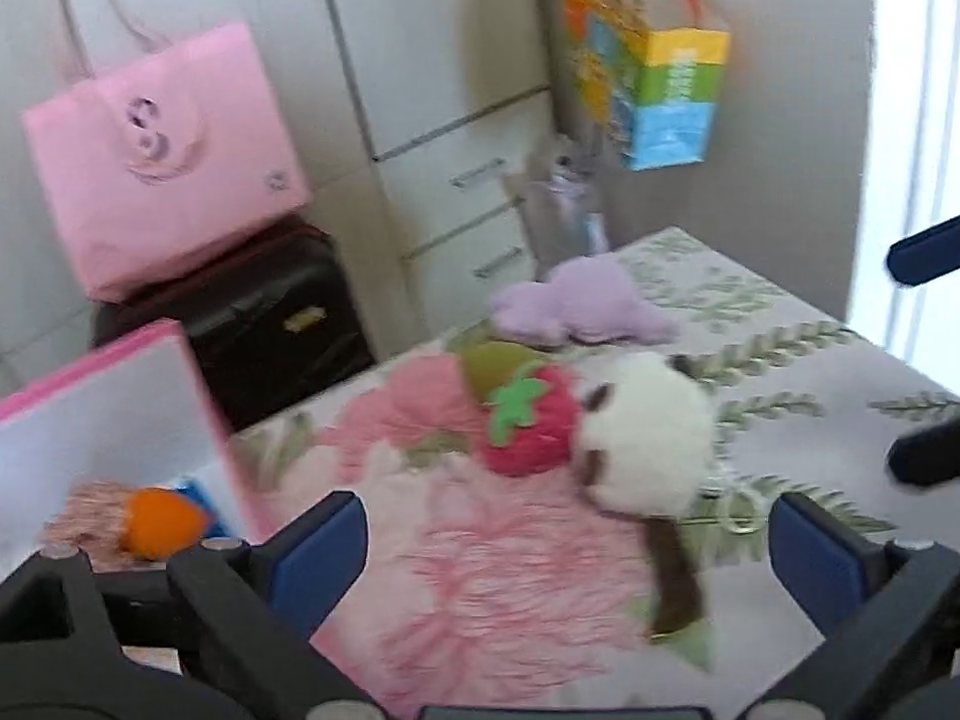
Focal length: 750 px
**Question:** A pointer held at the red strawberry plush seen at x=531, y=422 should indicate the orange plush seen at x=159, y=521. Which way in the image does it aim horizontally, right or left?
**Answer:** Left

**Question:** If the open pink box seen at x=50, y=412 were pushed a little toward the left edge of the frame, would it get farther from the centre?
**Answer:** Yes

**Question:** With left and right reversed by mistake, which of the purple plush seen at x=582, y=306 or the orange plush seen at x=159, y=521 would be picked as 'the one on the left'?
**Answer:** The purple plush

